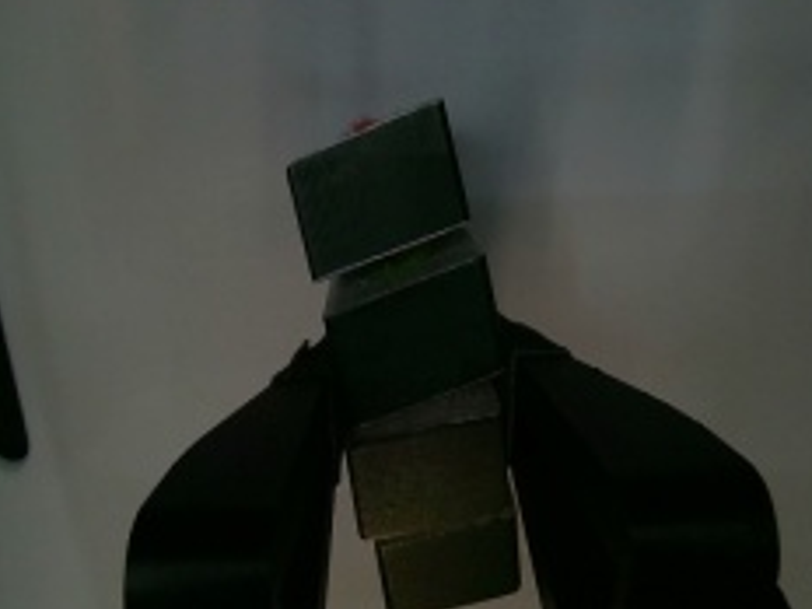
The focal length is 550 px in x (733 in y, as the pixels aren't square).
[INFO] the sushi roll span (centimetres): 3.4
